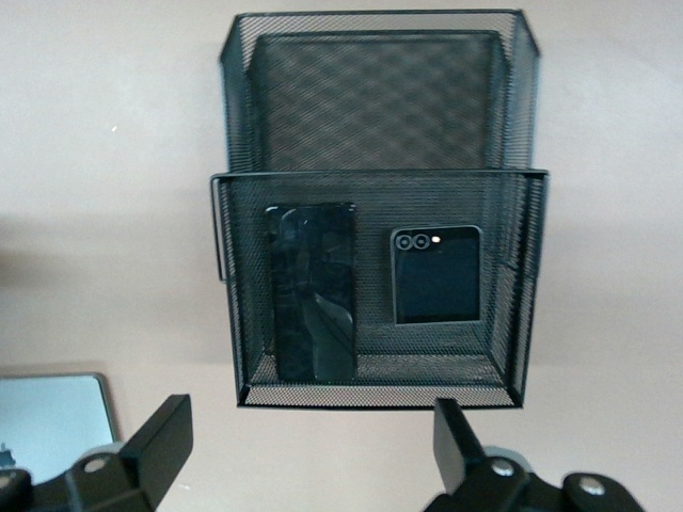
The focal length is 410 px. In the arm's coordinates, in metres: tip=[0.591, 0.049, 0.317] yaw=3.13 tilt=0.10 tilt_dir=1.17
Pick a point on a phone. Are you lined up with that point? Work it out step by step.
Phone: pixel (312, 237)
Where the gripper would land: (337, 284)
Gap right in the image ≈ -0.020 m
Gap up in the image ≈ 0.039 m
Image right, in the arm's axes = (cos(yaw), sin(yaw)) = (cos(3.13), sin(3.13)) = (-1.000, 0.012)
Image up, in the arm's axes = (-sin(yaw), cos(yaw)) = (-0.012, -1.000)
Move = gap right × image right + gap up × image up = -0.020 × (-1.000, 0.012) + 0.039 × (-0.012, -1.000) = (0.020, -0.039) m
Goal = tip + move = (0.591, 0.049) + (0.020, -0.039) = (0.611, 0.010) m
Length of the move = √(0.020² + (-0.039)²) = 0.044 m
Lined up (within 0.02 m)? 0.044 ≥ 0.02, so no
